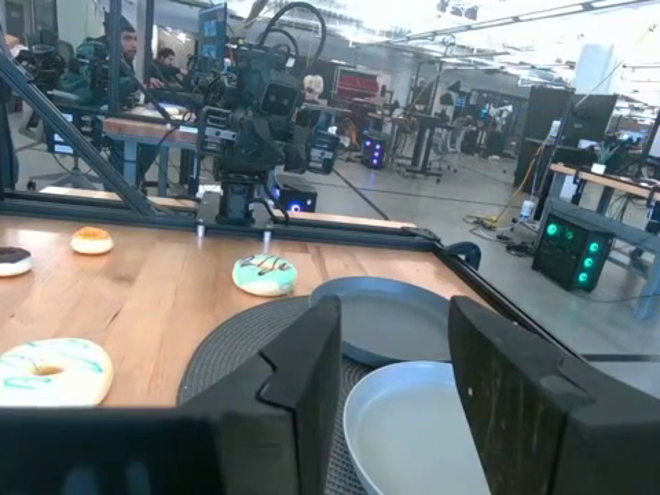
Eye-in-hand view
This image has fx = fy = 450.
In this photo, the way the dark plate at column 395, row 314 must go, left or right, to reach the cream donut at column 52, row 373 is left.
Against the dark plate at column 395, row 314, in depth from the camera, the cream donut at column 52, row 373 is closer.
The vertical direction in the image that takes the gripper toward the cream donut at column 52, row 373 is down.
